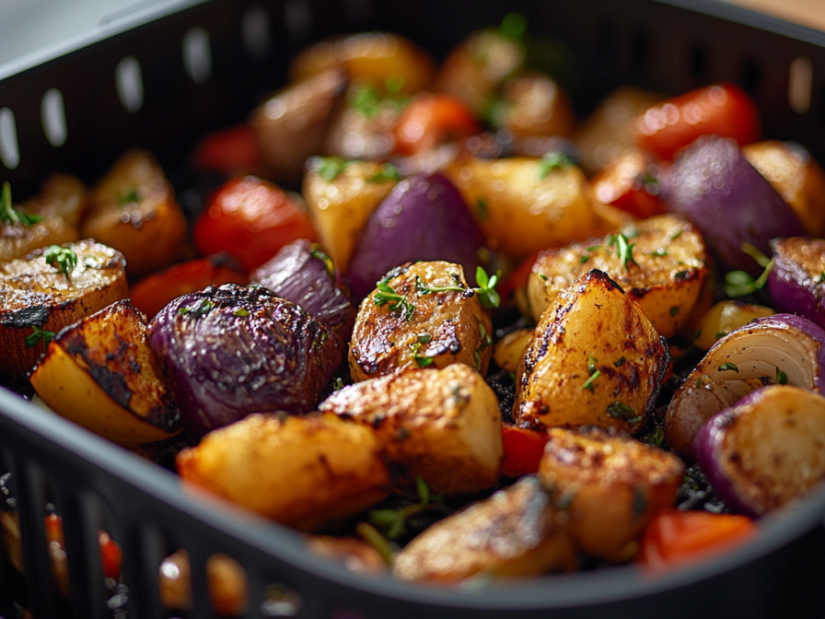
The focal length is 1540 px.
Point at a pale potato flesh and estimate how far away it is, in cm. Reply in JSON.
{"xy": [431, 424], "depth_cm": 36.8}
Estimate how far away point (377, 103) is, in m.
0.57
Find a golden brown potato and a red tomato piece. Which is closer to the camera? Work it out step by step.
Golden brown potato: pixel (289, 466), depth: about 35.3 cm
Red tomato piece: pixel (250, 221), depth: about 48.1 cm
Compare the depths: 35.3 < 48.1
Closer to the camera: golden brown potato
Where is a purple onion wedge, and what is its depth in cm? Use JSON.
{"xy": [769, 367], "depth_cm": 40.2}
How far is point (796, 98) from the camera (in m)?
0.54
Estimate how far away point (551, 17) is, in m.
0.60
